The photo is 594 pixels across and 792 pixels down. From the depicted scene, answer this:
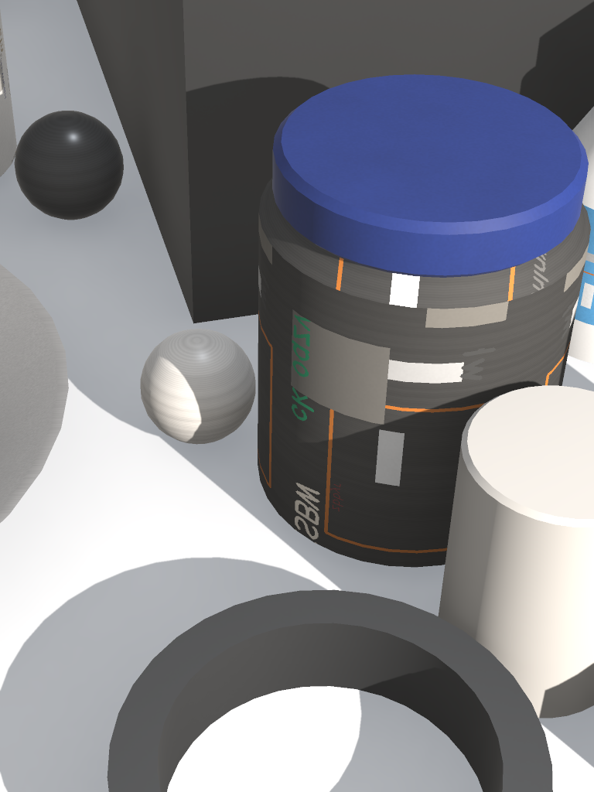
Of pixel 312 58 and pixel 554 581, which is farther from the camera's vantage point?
pixel 312 58

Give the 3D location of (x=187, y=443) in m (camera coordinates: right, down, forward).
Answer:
(-0.033, 0.015, 0.413)

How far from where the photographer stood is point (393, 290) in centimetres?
31.3

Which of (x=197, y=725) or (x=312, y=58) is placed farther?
(x=312, y=58)

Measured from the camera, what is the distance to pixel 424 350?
0.32m

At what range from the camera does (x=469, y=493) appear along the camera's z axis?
0.31 metres

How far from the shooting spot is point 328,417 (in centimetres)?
34.3

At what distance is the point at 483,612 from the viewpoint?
32.1 cm

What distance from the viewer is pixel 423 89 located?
13.92 inches

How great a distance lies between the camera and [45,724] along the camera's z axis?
332 millimetres

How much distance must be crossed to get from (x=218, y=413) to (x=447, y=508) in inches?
3.05

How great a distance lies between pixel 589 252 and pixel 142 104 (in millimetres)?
177

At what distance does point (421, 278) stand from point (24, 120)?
0.31m

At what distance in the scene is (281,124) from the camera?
34.0 cm

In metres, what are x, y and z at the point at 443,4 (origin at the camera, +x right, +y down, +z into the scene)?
(0.044, -0.119, 0.411)

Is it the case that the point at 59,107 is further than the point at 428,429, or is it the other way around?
the point at 59,107

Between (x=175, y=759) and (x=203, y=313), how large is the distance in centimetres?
17.9
